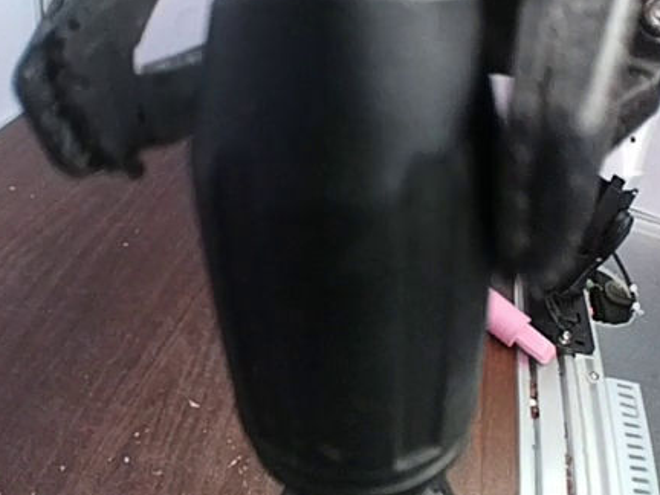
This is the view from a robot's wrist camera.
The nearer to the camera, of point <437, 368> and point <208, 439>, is point <437, 368>.
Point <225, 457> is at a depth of 33.5 cm.
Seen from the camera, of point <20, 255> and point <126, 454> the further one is point <20, 255>.
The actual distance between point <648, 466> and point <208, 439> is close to 35.4 cm.
